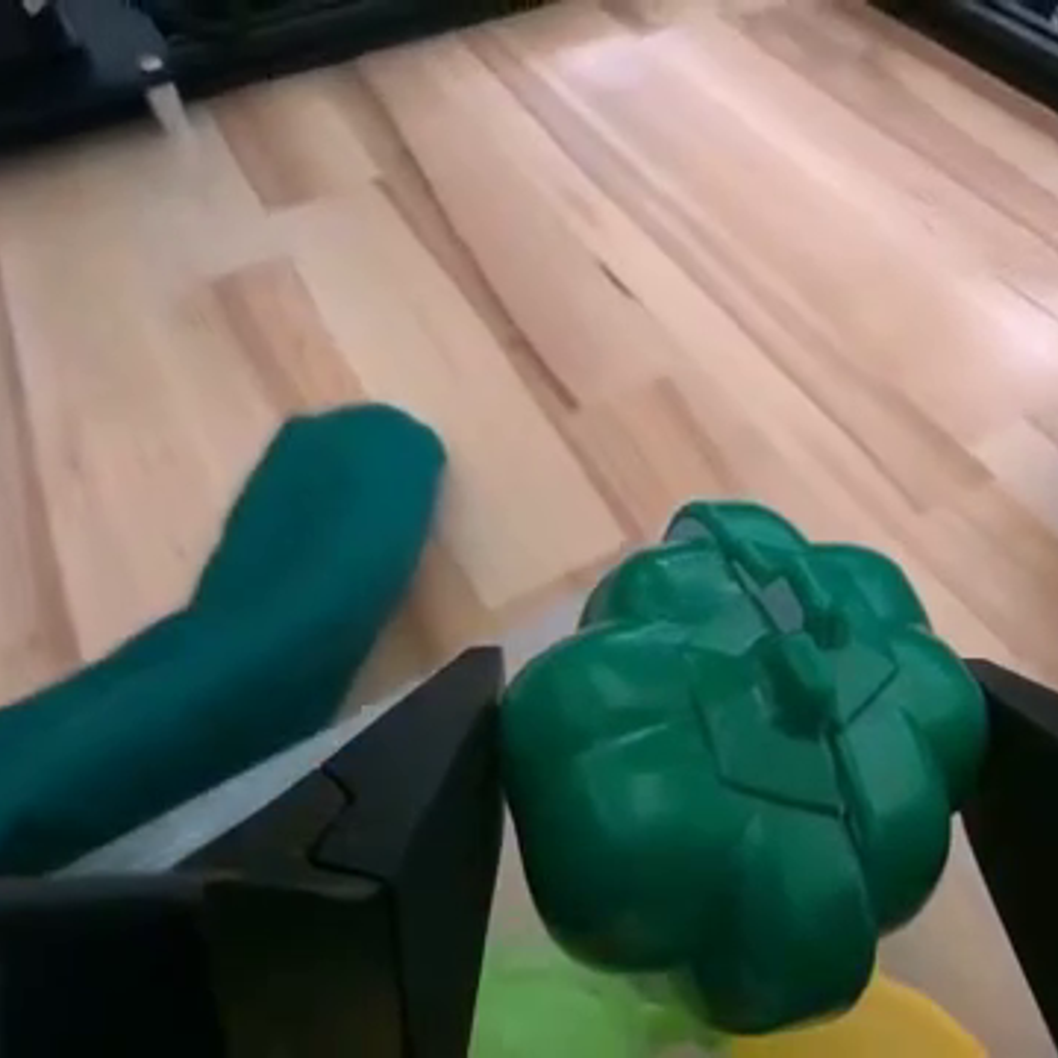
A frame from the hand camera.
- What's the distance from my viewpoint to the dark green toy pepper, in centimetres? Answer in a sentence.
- From the lens, the dark green toy pepper is about 8.2 centimeters away.
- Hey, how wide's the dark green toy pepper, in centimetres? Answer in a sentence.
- The physical width of the dark green toy pepper comes out to 4.2 centimeters.
